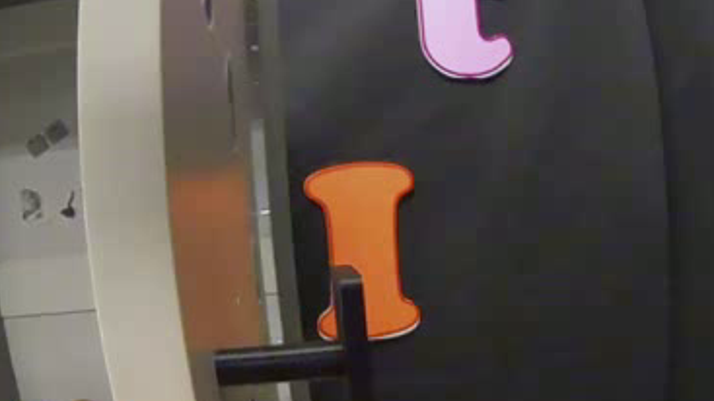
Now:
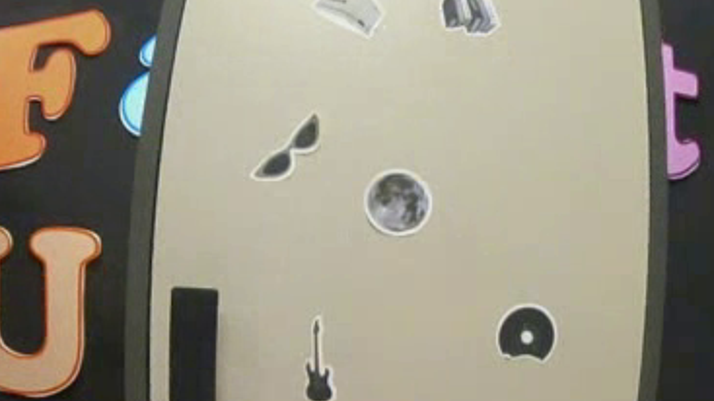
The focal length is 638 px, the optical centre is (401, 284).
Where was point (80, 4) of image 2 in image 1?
out of view
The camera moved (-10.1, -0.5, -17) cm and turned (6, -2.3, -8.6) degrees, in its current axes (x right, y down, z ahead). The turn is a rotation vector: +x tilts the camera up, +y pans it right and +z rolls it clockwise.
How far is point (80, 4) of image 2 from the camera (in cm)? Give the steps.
Same point in image 1: out of view, so can't triangulate
Depth by eye: about 93.5 cm
